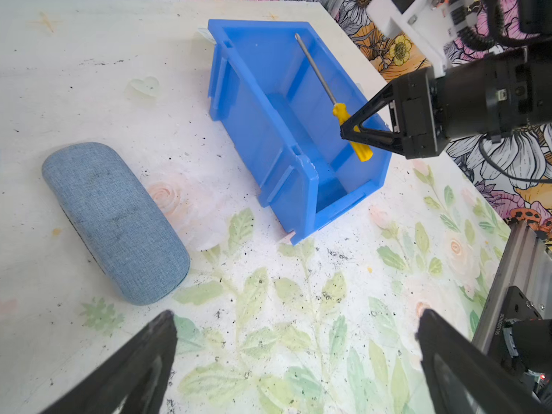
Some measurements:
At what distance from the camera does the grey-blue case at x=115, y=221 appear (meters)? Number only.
0.213
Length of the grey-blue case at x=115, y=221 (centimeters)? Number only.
15.8
